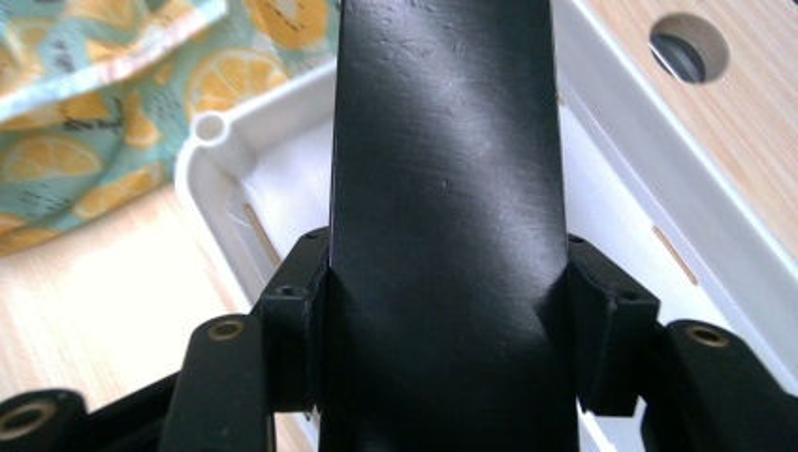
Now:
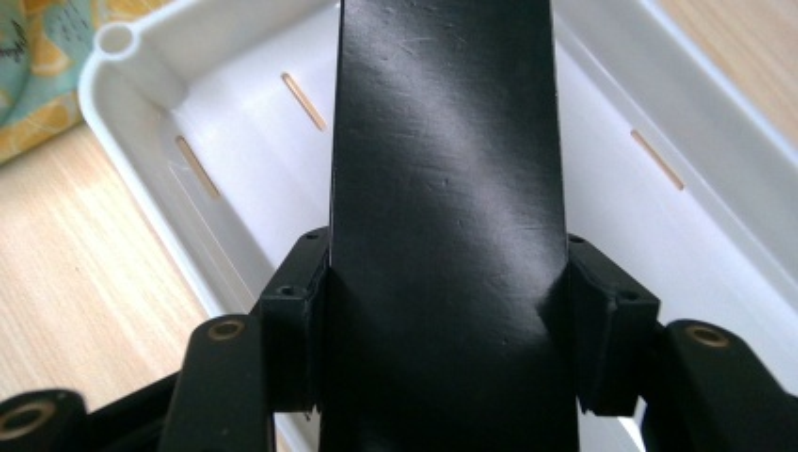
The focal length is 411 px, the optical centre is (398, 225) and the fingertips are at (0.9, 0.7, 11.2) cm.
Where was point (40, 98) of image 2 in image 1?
[130, 166]
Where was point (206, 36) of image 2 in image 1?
[281, 120]
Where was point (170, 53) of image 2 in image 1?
[249, 134]
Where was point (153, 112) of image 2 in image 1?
[226, 182]
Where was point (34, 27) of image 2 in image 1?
[130, 101]
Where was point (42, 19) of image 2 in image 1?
[138, 96]
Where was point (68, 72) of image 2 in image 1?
[158, 145]
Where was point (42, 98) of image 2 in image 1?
[132, 166]
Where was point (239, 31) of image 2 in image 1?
[310, 113]
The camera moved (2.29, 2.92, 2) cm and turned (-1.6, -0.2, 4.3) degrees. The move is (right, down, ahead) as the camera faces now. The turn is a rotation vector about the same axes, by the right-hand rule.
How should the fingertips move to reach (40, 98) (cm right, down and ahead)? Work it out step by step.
Same point in image 1: (130, 166)
Lens distortion: small
With the camera's turn undone = (130, 166) rotated by (1.6, 0.2, -4.3) degrees = (127, 175)
Shift in x = 127 − 40 = 87 px
Pixels from centre = 127 − 398 = -271 px
Depth = (focal length × move right − pixels from centre × move ahead) / shift = (411 × 2.29 − (-271) × 2) / 87 = (941.19 − (-542)) / 87 = 1483.19 / 87 = 17.0 cm
Right of the camera ≈ -15.0 cm
Down from the camera ≈ -5.3 cm
Offset = (right, down, depth) − fingertips = (-15.0, -5.3, 17.0) − (0.9, 0.7, 11.2) = (-15.9, -6.0, 5.8) cm
Between the fingers? no
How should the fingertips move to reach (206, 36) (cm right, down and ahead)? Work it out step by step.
Same point in image 1: (281, 120)
Lens distortion: small
With the camera's turn undone = (281, 120) rotated by (1.6, 0.2, -4.3) degrees = (274, 117)
Shift in y = 117 − 36 = 81 px
Pixels from centre = 117 − 225 = -108 px
Depth = (focal length × move down − pixels from centre × move ahead) / shift = (411 × 2.92 − (-108) × 2) / 81 = (1200.12 − (-216)) / 81 = 1416.12 / 81 = 17.5 cm
Right of the camera = (x − centre x) × depth / focal length = (206 − 398) × 17.5 / 411 = -8.2 cm
Down from the camera = (y − centre y) × depth / focal length = (36 − 225) × 17.5 / 411 = -8.0 cm
Offset = (right, down, depth) − fingertips = (-8.2, -8.0, 17.5) − (0.9, 0.7, 11.2) = (-9.1, -8.7, 6.3) cm
Between the fingers? no
